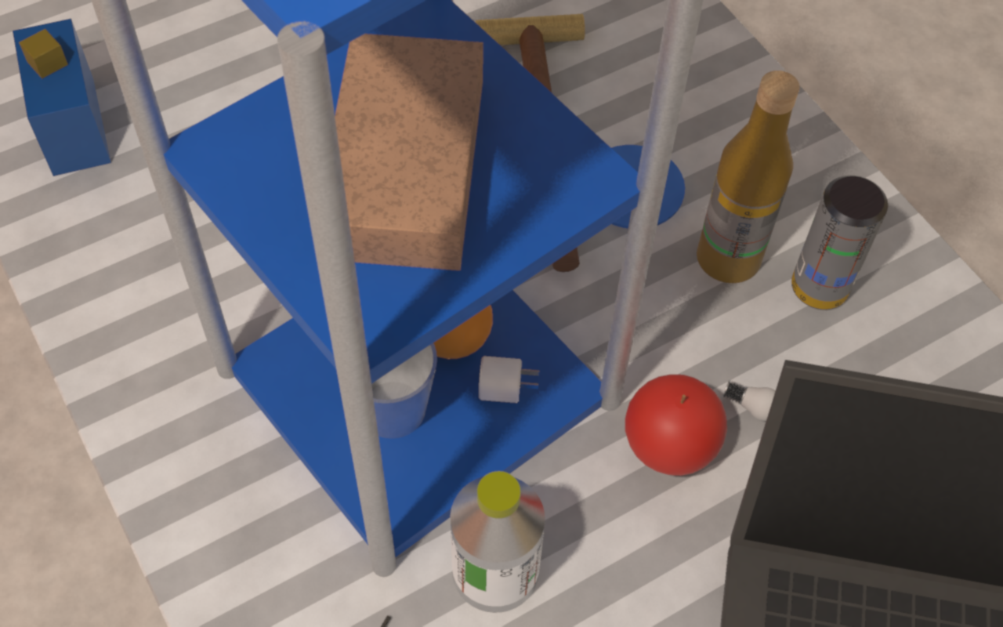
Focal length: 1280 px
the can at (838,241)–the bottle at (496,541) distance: 39.4cm
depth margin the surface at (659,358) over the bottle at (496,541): 22.1cm
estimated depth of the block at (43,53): 114.9cm
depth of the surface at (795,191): 122.2cm
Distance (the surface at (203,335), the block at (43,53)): 29.4cm
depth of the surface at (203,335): 112.4cm
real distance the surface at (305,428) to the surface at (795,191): 51.7cm
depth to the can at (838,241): 106.2cm
